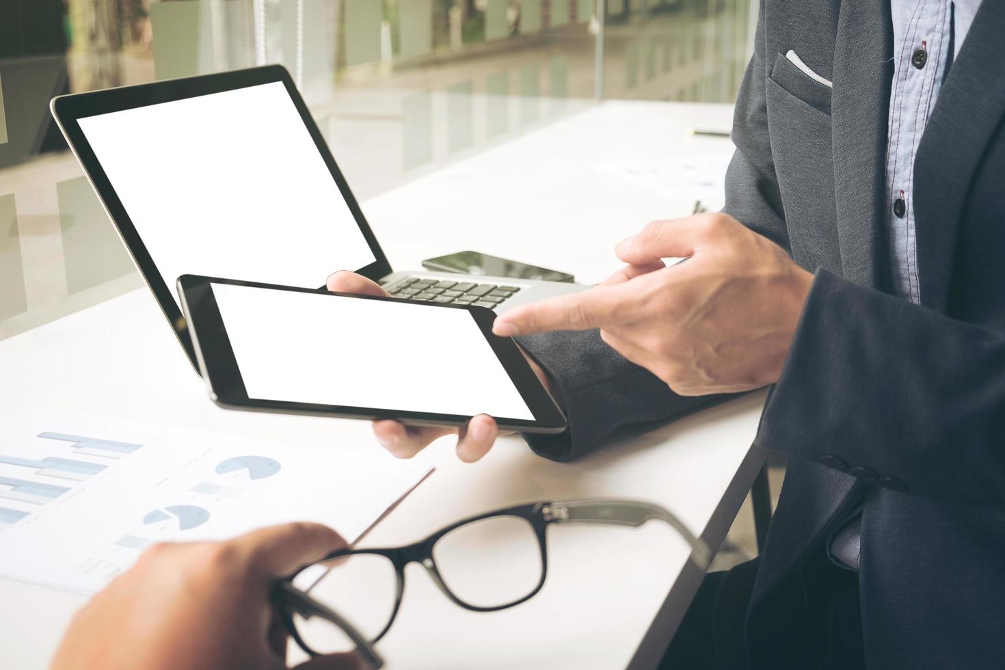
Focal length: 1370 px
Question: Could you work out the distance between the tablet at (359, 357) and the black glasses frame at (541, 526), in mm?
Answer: 148

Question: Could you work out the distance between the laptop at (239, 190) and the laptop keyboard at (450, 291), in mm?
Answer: 165

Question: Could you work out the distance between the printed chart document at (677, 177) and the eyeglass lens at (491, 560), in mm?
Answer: 823

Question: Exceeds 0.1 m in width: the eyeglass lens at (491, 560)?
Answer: Nope.

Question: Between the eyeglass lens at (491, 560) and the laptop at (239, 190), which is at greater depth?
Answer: laptop

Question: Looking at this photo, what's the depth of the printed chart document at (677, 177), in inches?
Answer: 56.7

